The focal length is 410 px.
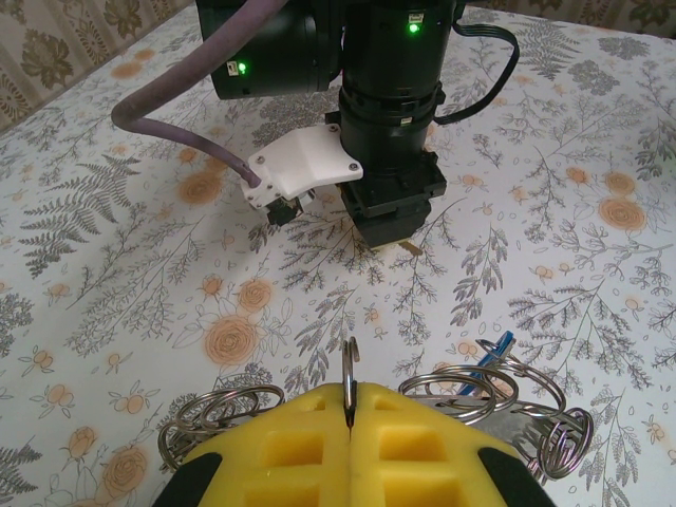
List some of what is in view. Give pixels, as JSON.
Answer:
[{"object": "blue key", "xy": [494, 352]}, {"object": "keyring", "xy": [350, 372]}]

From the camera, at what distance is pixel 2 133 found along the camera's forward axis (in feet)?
1.619

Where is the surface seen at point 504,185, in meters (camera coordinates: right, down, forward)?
(0.158, -0.067, 0.399)

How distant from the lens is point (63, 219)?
0.395 meters

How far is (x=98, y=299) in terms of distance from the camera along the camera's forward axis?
1.118 feet

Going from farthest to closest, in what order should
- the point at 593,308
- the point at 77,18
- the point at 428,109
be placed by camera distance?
the point at 77,18 → the point at 593,308 → the point at 428,109

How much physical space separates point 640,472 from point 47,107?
0.684m

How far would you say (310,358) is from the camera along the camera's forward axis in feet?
1.000

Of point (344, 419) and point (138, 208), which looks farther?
point (138, 208)

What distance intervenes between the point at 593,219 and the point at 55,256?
489 millimetres

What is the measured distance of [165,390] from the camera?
0.967 feet

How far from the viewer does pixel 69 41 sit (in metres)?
0.547

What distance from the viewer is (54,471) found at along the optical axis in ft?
0.873

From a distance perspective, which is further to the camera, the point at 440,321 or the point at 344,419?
the point at 440,321

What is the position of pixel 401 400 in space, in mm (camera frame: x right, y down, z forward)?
(12, 29, 80)

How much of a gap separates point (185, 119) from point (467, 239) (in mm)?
346

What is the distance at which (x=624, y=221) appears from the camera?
0.367 meters

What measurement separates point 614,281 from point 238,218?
1.080ft
